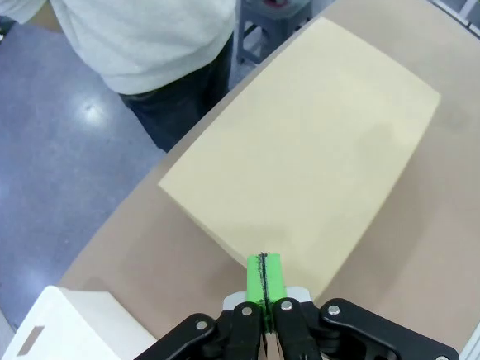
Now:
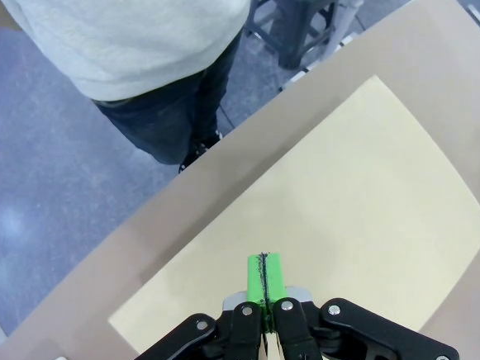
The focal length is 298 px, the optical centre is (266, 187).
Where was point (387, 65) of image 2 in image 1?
[345, 29]
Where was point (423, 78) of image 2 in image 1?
[374, 33]
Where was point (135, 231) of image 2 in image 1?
[175, 159]
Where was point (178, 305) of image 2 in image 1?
[216, 163]
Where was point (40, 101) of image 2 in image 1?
[61, 145]
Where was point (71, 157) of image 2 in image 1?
[96, 190]
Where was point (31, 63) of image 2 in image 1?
[47, 112]
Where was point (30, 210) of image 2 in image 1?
[60, 245]
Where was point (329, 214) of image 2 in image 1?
[311, 91]
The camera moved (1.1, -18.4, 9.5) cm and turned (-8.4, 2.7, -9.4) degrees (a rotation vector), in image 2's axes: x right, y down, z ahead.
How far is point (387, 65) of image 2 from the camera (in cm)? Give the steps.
Same point in image 1: (345, 29)
Lens distortion: too large to triangulate
Depth ≈ 38.9 cm
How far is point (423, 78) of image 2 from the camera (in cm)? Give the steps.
Same point in image 1: (374, 33)
Lens distortion: too large to triangulate
Depth ≈ 39.4 cm
